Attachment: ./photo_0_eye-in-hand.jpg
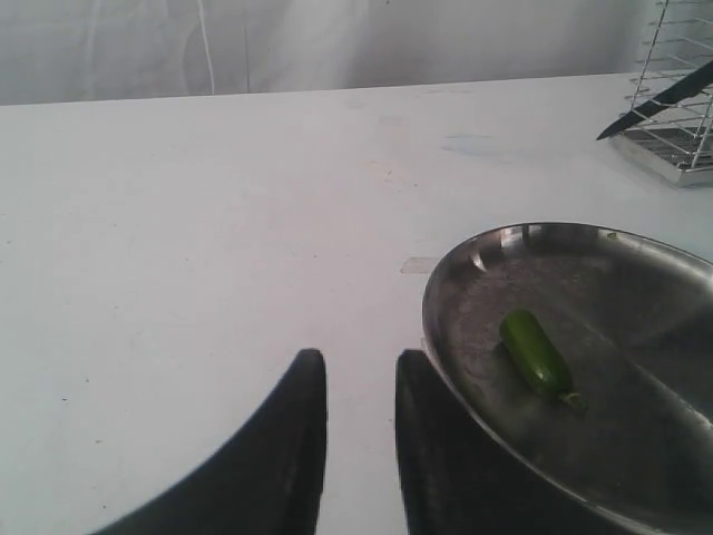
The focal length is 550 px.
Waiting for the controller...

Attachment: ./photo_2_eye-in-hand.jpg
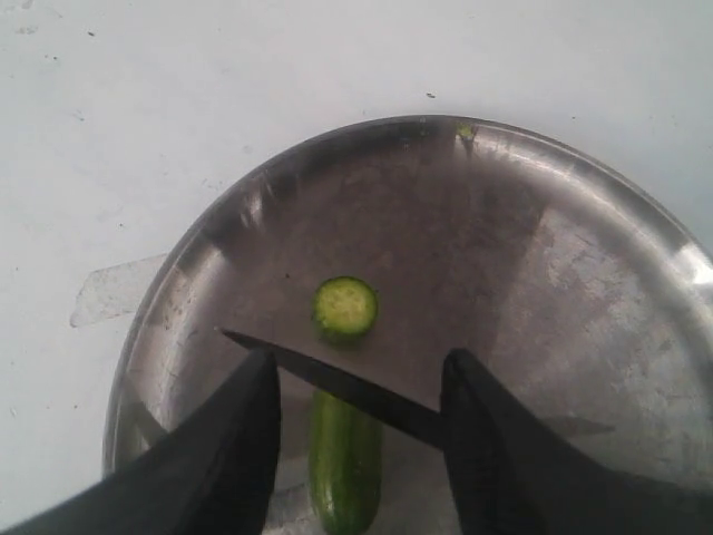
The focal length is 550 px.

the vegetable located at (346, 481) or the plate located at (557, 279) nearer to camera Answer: The vegetable.
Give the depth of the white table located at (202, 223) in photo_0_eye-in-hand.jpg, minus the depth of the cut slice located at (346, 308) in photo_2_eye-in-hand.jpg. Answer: 24.5 cm.
